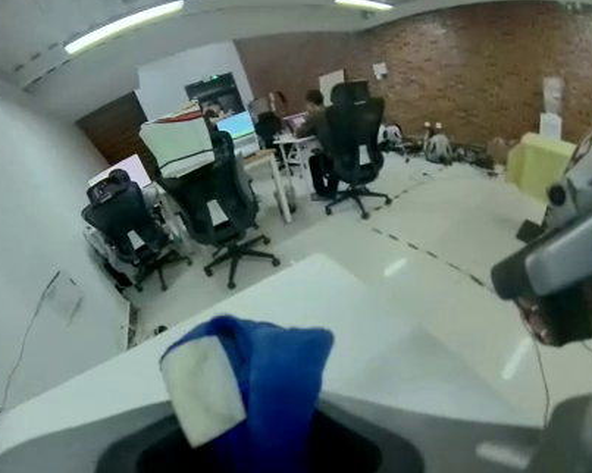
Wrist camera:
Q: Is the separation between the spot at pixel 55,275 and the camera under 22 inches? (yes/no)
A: no
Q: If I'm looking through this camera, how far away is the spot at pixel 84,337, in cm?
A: about 72.4 centimetres
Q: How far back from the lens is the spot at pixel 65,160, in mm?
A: about 1768 millimetres
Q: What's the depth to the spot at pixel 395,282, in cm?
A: about 133.3 centimetres
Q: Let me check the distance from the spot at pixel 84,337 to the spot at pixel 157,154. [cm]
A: about 104.9 centimetres
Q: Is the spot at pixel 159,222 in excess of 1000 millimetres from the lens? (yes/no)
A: yes
